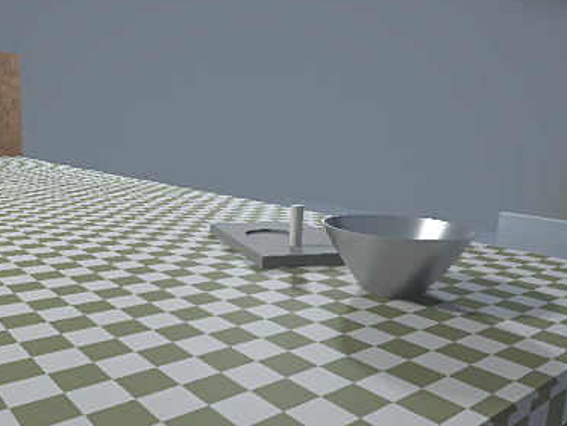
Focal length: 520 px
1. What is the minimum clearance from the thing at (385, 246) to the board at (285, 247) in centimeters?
3
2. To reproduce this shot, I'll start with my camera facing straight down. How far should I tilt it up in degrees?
82
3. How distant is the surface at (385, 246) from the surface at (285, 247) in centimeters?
13
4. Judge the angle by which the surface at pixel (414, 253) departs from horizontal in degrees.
60
